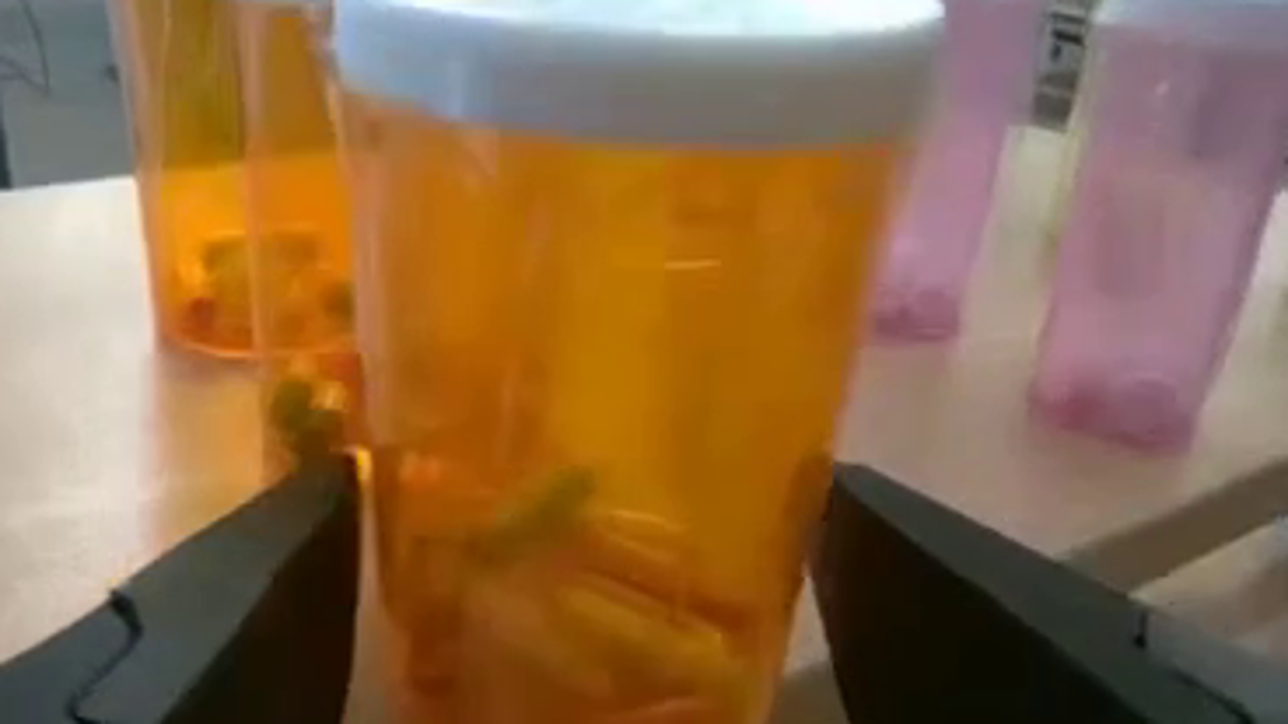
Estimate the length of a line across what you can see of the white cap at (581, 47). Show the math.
Actual size ≈ 4.1 cm
Edges: (337, 47), (936, 47)
Size in pixels = 936 − 337 = 599 px
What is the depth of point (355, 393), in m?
0.146
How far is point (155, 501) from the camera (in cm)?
13.9
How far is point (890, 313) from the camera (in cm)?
19.4
